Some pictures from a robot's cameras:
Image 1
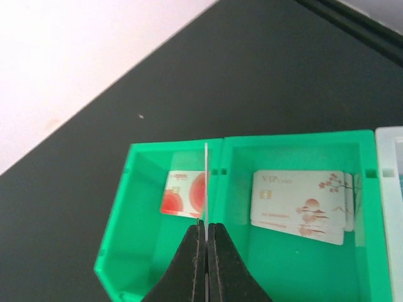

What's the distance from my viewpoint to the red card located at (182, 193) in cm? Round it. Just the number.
31
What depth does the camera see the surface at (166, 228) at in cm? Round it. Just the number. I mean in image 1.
32
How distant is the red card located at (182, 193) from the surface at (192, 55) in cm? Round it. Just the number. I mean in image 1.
26
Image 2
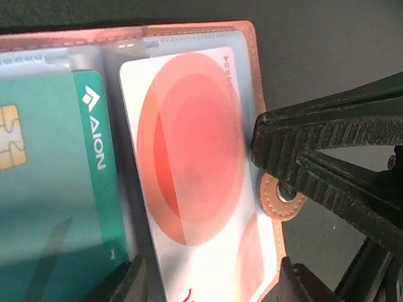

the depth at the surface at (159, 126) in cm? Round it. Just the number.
10
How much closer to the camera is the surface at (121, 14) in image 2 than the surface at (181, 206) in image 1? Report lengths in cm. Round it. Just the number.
21
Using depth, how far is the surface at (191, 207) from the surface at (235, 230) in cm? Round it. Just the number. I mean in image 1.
9
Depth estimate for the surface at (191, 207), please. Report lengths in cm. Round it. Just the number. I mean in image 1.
30
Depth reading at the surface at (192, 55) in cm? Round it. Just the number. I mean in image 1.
44
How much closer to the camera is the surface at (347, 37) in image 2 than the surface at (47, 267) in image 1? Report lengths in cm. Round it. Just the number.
15
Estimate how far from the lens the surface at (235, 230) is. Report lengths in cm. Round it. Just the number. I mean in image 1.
23
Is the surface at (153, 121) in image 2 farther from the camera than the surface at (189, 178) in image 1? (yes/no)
no
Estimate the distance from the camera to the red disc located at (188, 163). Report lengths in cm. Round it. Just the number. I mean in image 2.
11
